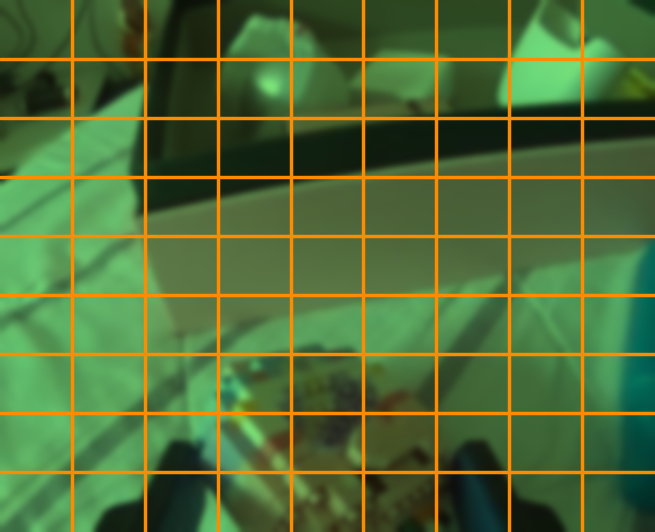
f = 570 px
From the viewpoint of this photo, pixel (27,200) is 244 millimeters away.
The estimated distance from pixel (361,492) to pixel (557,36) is 208 millimeters.
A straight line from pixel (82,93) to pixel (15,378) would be 1091 millimeters long.
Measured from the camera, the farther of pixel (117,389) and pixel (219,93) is pixel (219,93).
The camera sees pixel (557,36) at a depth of 218 millimeters.
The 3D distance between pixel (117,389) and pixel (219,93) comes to 142 millimeters.
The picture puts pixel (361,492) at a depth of 96 millimeters.
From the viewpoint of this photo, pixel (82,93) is 1086 millimeters away.
